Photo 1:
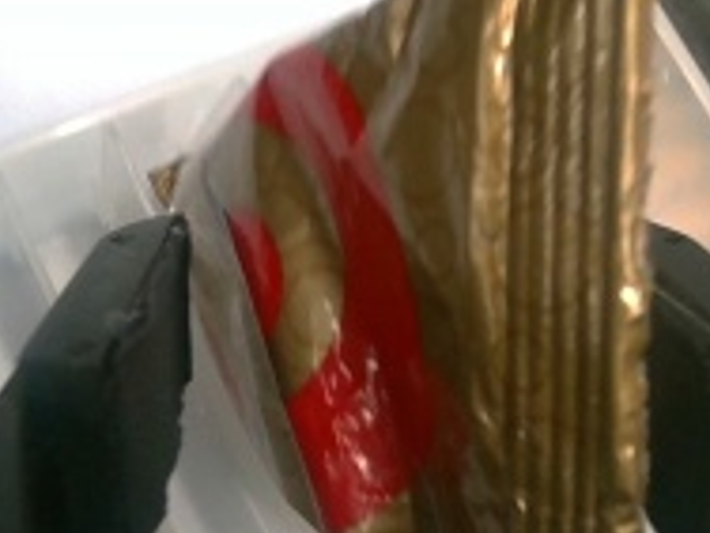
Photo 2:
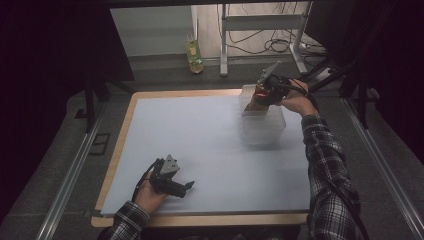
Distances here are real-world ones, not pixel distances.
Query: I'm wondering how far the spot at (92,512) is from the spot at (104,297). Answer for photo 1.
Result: About 2.1 cm, straight-line.
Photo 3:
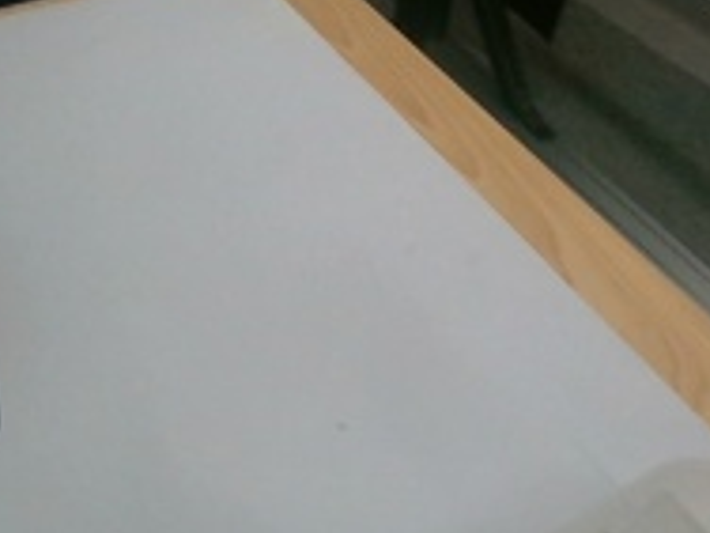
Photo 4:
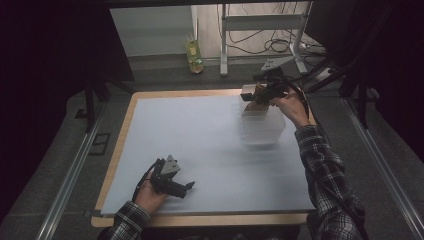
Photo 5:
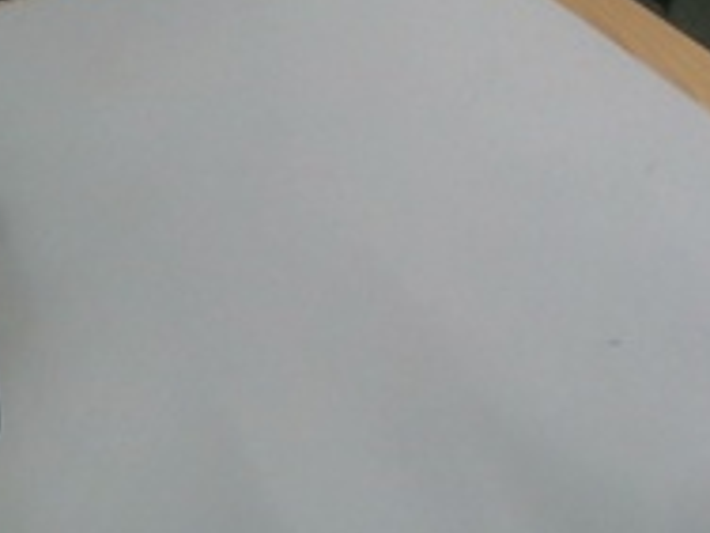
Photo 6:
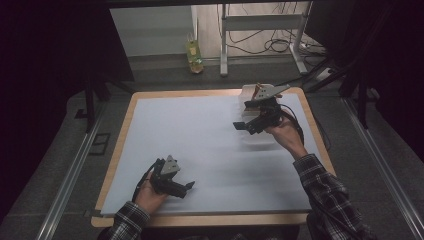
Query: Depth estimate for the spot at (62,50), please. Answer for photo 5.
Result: About 43.5 cm.
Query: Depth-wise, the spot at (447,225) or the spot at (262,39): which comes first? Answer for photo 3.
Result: The spot at (447,225) is in front.
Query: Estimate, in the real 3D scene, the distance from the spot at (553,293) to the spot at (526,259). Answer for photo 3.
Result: About 2.2 cm apart.
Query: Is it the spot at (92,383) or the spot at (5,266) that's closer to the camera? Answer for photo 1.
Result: The spot at (92,383) is nearer.
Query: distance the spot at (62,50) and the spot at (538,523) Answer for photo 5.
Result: Estimated: 33.9 cm.
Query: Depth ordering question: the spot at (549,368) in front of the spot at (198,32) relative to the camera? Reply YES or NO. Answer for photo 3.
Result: YES
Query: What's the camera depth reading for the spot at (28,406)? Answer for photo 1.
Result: That's 6.9 cm.
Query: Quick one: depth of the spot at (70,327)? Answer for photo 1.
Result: Somewhere near 7.6 cm.
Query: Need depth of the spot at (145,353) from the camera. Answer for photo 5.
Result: Approximately 30.9 cm.
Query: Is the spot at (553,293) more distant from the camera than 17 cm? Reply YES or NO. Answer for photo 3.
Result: YES
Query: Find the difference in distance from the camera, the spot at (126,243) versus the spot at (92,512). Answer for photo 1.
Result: by 2.2 cm
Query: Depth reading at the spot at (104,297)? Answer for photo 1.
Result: That's 8.1 cm.
